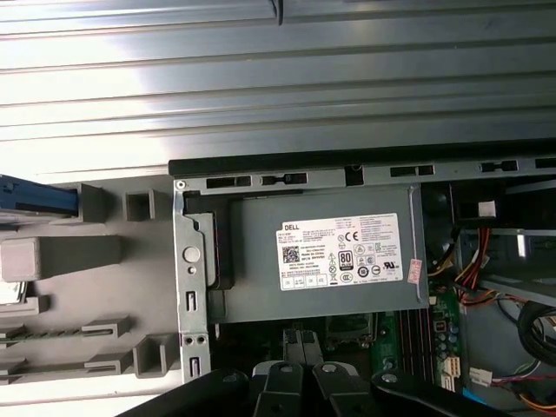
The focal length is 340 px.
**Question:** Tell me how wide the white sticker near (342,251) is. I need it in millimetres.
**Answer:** 42 millimetres.

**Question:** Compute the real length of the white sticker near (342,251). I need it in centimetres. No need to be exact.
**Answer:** 8 centimetres.

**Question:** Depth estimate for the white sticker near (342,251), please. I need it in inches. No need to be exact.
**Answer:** 8 inches.

